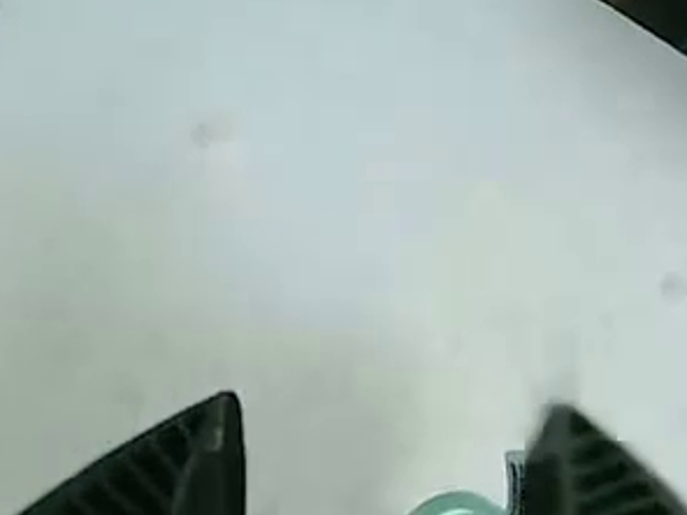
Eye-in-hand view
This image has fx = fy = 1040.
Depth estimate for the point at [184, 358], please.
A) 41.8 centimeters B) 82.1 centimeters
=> A
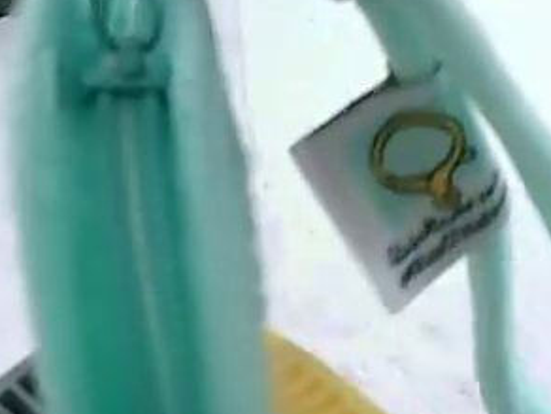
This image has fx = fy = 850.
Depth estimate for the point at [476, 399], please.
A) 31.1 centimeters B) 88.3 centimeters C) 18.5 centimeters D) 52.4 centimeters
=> A
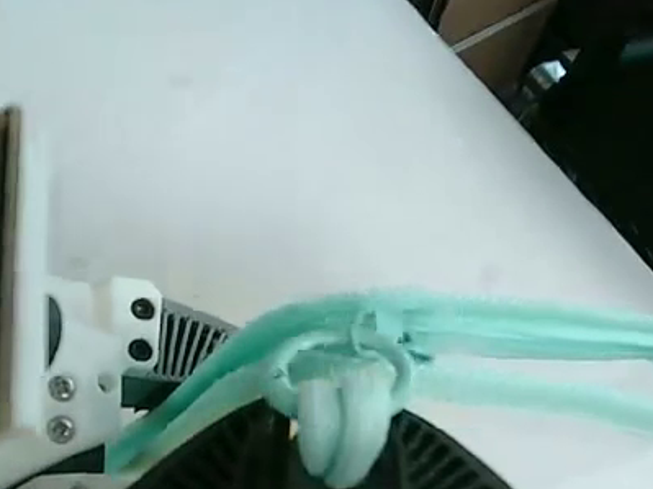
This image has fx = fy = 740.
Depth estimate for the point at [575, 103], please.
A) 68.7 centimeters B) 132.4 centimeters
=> A
